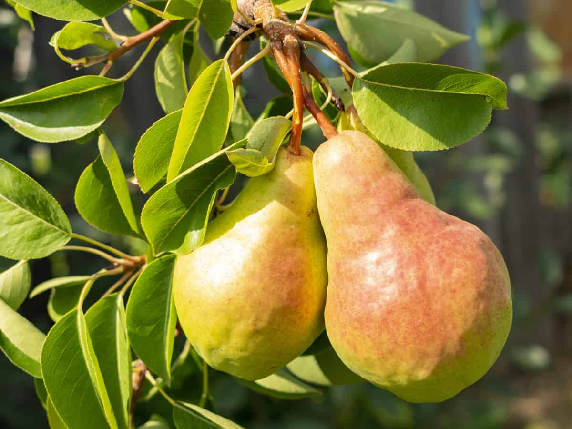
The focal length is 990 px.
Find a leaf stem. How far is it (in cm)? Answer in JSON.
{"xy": [103, 246], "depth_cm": 39.6}
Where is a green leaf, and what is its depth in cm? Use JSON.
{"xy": [426, 104], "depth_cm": 35.0}
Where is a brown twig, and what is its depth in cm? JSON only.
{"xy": [125, 45], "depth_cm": 38.5}
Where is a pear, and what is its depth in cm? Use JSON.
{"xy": [405, 279], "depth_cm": 32.3}
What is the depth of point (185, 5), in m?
0.35
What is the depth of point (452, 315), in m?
0.32
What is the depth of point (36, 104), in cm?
36.6
